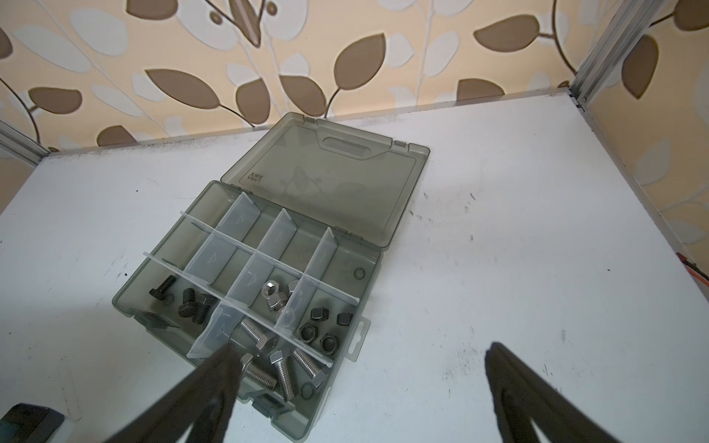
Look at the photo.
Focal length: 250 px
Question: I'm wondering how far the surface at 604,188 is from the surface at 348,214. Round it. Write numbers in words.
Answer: thirty-eight centimetres

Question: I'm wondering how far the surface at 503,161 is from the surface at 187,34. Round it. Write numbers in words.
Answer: fifty-five centimetres

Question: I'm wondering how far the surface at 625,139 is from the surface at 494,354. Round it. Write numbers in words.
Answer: fifty-seven centimetres

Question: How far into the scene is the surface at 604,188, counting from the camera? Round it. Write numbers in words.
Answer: thirty-seven centimetres

